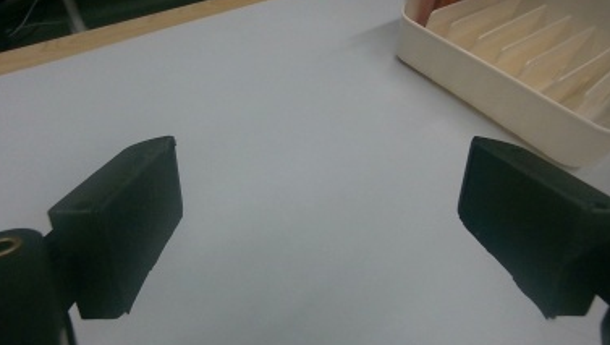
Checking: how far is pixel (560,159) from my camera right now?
11.7 inches, roughly.
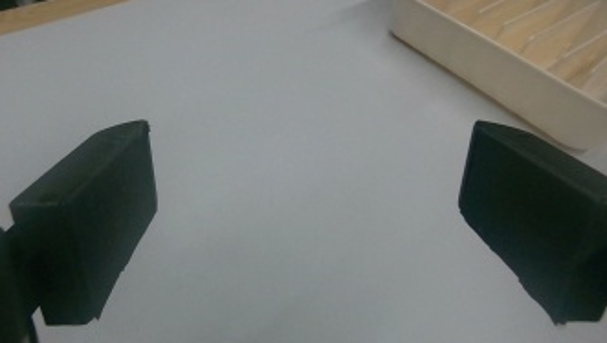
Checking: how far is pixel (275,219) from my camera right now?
9.9 inches, roughly.
